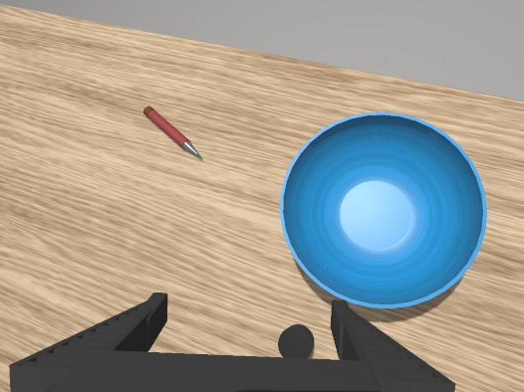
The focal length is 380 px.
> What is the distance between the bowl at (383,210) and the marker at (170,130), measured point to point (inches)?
That's roughly 9.9 in.
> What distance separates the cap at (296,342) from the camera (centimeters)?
Maybe 34.4 cm.
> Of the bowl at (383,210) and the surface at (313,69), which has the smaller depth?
The bowl at (383,210) is the nearer one.
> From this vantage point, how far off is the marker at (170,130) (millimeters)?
The depth is 437 mm.
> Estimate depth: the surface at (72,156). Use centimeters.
I'd say 47.6 cm.
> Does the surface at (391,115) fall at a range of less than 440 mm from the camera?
yes
